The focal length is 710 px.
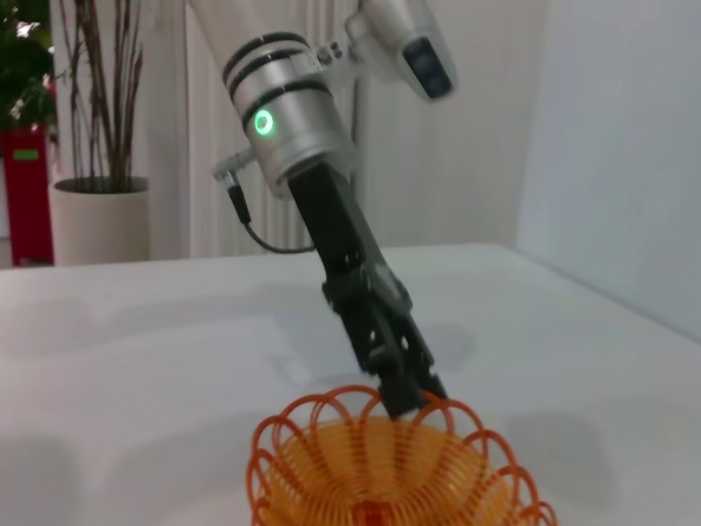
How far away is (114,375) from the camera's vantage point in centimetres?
50.8

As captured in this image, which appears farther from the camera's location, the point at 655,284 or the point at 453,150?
the point at 453,150

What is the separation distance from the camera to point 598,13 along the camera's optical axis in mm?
724

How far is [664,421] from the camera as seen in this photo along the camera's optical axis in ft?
1.540

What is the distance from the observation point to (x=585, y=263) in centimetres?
75.3

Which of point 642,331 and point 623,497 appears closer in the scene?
point 623,497

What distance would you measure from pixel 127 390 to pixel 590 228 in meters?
0.492

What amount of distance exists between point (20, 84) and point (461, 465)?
2412mm

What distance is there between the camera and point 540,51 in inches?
32.63

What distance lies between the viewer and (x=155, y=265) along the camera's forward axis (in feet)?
2.511

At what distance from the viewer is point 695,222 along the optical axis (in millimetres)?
608

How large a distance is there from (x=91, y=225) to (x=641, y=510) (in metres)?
1.821

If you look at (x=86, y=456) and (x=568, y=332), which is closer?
(x=86, y=456)

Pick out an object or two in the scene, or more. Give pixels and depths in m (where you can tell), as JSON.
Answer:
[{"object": "potted plant", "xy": [101, 93]}, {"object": "basket", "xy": [396, 486], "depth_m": 0.367}]

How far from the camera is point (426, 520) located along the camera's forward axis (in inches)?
13.51

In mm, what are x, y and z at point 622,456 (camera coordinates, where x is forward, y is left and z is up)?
(424, -160, -114)

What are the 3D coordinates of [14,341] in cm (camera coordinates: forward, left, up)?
(56.1, 25.9, -6.0)

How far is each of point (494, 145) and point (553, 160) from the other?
0.481ft
